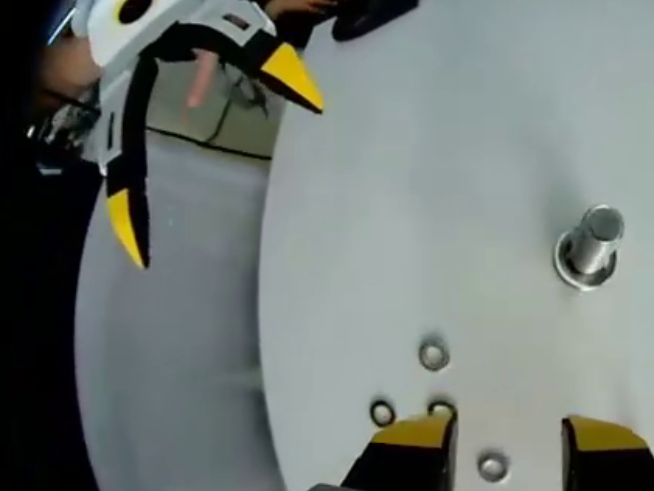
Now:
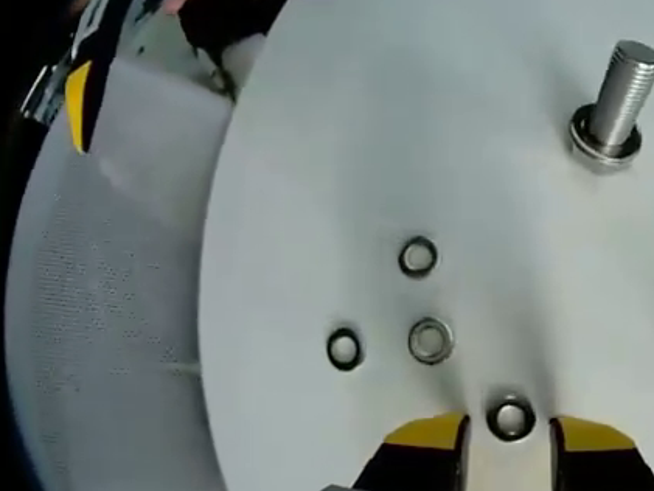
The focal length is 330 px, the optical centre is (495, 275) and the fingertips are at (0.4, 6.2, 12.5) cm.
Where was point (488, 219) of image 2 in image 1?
[486, 330]
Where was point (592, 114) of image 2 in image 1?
[572, 252]
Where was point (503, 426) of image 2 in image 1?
[489, 471]
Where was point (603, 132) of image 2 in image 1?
[581, 266]
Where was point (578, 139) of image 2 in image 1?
[562, 269]
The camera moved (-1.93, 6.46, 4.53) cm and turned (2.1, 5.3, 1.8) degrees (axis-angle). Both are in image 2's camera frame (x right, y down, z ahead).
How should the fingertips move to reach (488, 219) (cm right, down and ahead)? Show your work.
Same point in image 1: (486, 330)
Lens distortion: small
Without the rotation = (486, 330) rotated by (-2.1, -5.3, -1.8) degrees = (457, 344)
Shift in y = 344 - 219 = 125 px
Pixels from centre = 344 - 275 = 69 px
Depth = (focal length * move down - pixels from centre * move ahead) / shift = (330 * 6.46 - 69 * 4.53) / 125 = (2131.8 - 312.57) / 125 = 1819.23 / 125 = 14.6 cm
Right of the camera = (x - centre x) * depth / focal length = (488 - 495) * 14.6 / 330 = -0.3 cm
Down from the camera = (y - centre y) * depth / focal length = (219 - 275) * 14.6 / 330 = -2.5 cm
Offset = (right, down, depth) - fingertips = (-0.3, -2.5, 14.6) - (0.4, 6.2, 12.5) = (-0.7, -8.7, 2.1) cm
Would the fingertips close on that exact spot? no
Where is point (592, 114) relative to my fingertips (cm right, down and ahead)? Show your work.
Same point in image 1: (572, 252)
Lens distortion: too large to triangulate
Depth by eye ~ 13.2 cm
Right of the camera ~ 4.4 cm
Down from the camera ~ -7.3 cm
Offset = (right, down, depth) - fingertips = (4.4, -7.3, 13.2) - (0.4, 6.2, 12.5) = (4.0, -13.5, 0.7) cm
Would the fingertips close on that exact spot? no
